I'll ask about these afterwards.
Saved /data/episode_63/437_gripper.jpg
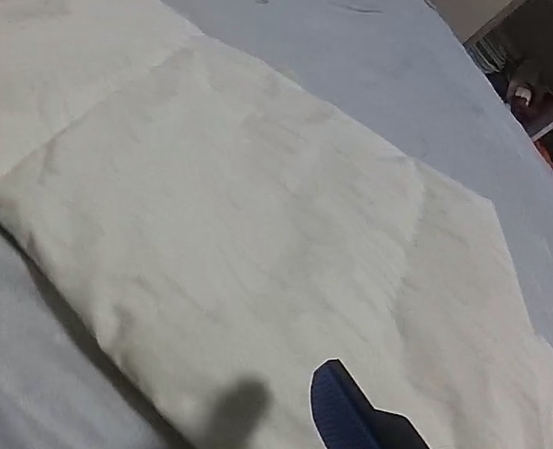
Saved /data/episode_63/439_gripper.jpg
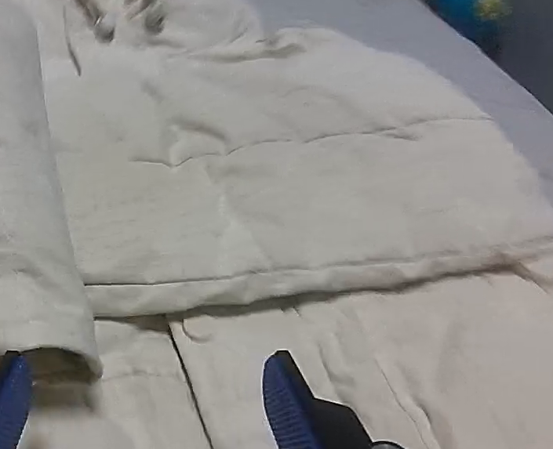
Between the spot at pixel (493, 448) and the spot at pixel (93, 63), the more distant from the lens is the spot at pixel (93, 63).
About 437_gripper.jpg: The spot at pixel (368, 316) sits 19 centimeters from the camera.
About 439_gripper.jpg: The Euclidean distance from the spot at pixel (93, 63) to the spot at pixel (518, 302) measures 32 centimeters.
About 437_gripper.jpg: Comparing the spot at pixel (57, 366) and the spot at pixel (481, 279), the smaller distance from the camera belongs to the spot at pixel (57, 366).
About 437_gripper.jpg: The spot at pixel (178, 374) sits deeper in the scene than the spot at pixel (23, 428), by 3 centimeters.
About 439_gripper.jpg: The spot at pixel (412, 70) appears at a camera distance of 38 centimeters.
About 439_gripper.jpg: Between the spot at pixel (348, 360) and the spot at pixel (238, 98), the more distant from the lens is the spot at pixel (238, 98).
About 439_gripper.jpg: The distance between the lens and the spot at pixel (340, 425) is 9 centimeters.
